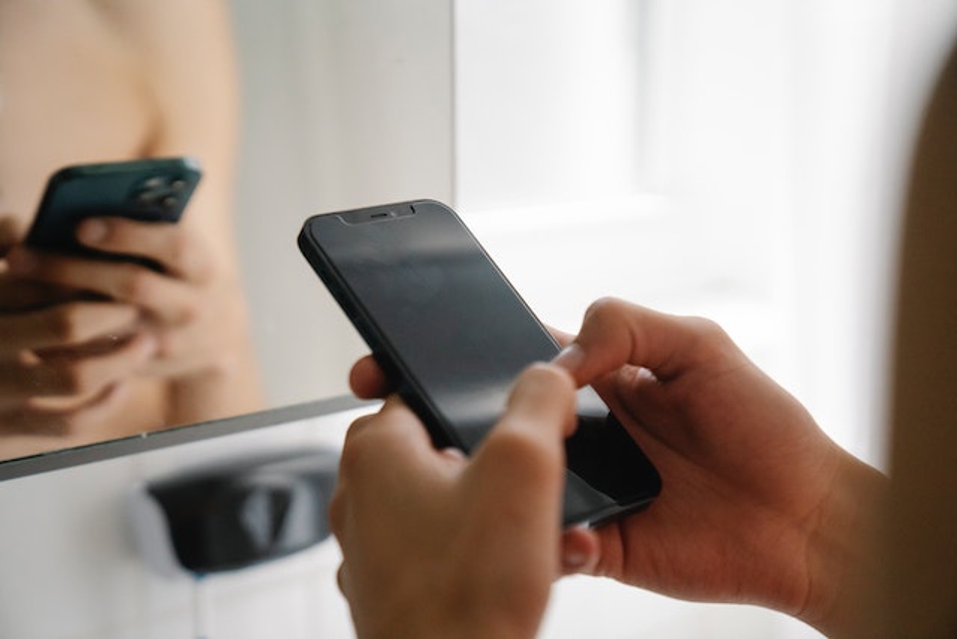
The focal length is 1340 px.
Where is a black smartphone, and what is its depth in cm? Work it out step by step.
Pixel: (464, 341)
Edges: (332, 213), (637, 509)
Size in the image = √((637 - 332)² + (509 - 213)²) = 425 px
Physical size ≈ 13.5 cm
Depth = focal length × physical size / size in the image = 1340 × 13.5 / 425 = 42.6 cm
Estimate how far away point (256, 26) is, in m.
0.469
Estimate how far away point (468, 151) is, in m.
0.556
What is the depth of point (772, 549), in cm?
45.1
